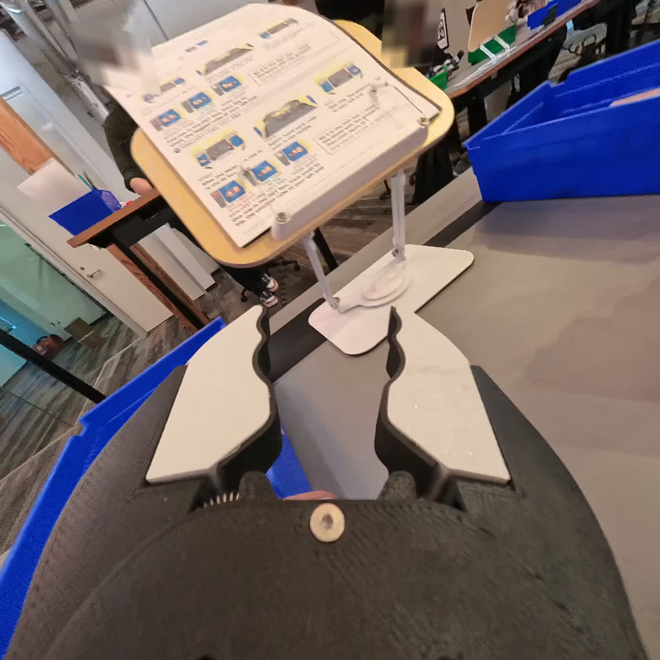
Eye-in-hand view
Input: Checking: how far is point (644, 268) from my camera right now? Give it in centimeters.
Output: 25.0 cm
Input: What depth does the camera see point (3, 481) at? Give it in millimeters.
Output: 2361 mm
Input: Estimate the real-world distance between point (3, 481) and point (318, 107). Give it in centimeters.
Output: 376.8 cm
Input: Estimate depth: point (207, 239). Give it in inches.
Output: 11.3 in
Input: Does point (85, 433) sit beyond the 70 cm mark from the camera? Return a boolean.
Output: false
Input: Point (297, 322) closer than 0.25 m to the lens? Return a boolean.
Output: false
